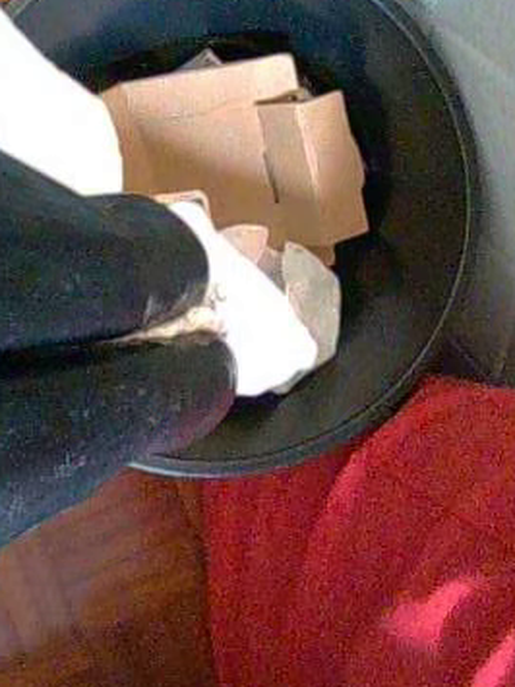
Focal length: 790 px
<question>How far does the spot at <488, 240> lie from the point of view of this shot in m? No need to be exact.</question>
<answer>0.48 m</answer>
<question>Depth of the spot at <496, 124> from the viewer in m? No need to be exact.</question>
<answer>0.42 m</answer>
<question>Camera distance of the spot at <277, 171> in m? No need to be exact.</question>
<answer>0.53 m</answer>
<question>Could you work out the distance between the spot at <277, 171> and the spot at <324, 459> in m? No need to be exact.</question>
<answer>0.20 m</answer>
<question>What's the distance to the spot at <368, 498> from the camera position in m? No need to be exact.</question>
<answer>0.41 m</answer>
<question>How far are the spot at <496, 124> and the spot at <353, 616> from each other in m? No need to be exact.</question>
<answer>0.27 m</answer>
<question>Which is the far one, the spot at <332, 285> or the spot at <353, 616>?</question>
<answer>the spot at <332, 285></answer>
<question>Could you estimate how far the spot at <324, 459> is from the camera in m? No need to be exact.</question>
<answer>0.47 m</answer>
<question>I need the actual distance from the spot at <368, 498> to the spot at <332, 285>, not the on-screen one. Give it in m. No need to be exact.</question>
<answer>0.16 m</answer>
